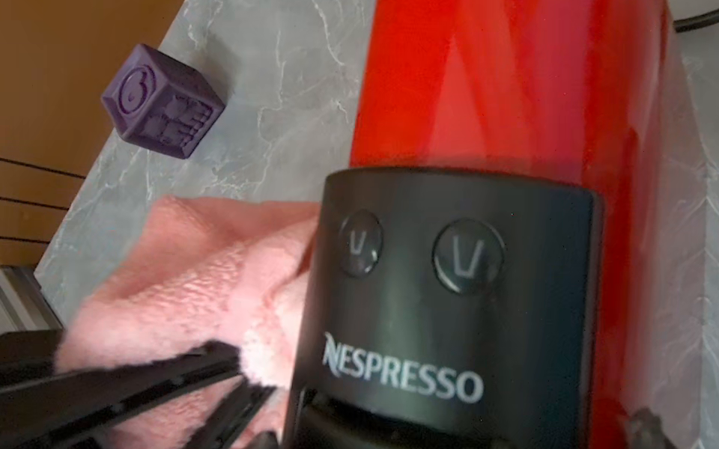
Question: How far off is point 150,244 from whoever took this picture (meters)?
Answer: Depth: 0.165 meters.

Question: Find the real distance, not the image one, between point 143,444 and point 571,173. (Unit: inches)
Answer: approx 5.6 inches

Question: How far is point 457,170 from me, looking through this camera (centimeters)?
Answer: Maybe 9.4 centimeters.

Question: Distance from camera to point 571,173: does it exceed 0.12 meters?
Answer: nope

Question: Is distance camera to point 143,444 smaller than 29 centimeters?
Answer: yep

